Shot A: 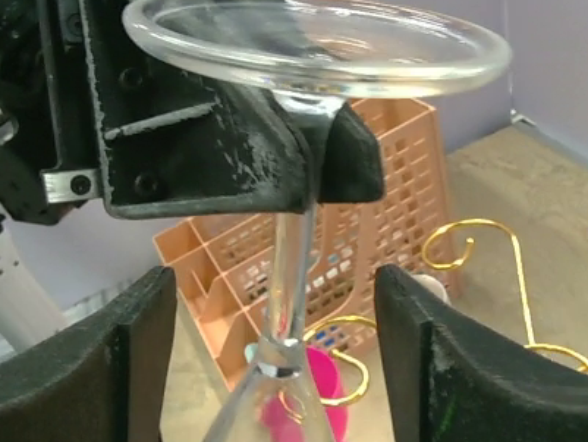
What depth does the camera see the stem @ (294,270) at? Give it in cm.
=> Along the camera's viewing axis, the stem @ (294,270) is 12.5 cm out.
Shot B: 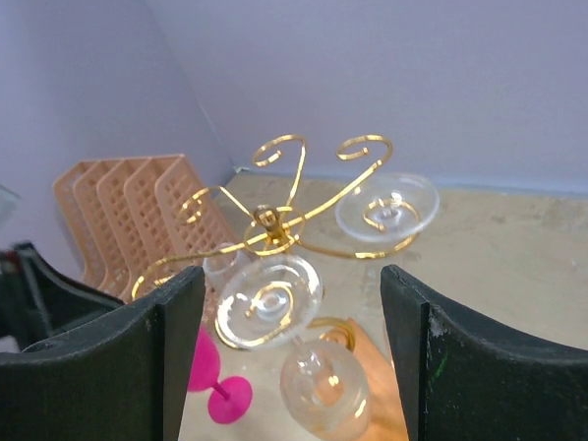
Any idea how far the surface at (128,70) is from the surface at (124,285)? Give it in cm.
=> From the surface at (128,70) to the surface at (124,285) it is 47.8 cm.
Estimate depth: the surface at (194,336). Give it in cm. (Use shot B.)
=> The camera is separated from the surface at (194,336) by 13.4 cm.
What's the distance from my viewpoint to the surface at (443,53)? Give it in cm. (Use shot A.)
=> The photo places the surface at (443,53) at a depth of 9.7 cm.
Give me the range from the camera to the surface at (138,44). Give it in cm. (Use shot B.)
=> The estimated depth of the surface at (138,44) from the camera is 88.1 cm.
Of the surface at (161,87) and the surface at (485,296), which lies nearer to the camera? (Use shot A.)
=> Between the surface at (485,296) and the surface at (161,87), the nearer to the camera turns out to be the surface at (161,87).
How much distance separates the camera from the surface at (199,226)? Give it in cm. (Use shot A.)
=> The surface at (199,226) is at a depth of 88.8 cm.
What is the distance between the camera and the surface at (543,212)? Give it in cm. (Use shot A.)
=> The camera sees the surface at (543,212) at a depth of 82.1 cm.
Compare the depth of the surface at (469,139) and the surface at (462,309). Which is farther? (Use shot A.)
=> Comparing how far the surface at (469,139) and the surface at (462,309) are from the camera, the farther is the surface at (469,139).
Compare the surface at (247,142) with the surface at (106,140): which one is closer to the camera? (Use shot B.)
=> Measured from the camera, the closer of the surface at (247,142) and the surface at (106,140) is the surface at (106,140).
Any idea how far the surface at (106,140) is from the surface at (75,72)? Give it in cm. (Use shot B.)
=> Taking depth into account, the surface at (106,140) and the surface at (75,72) are 14.7 cm apart.
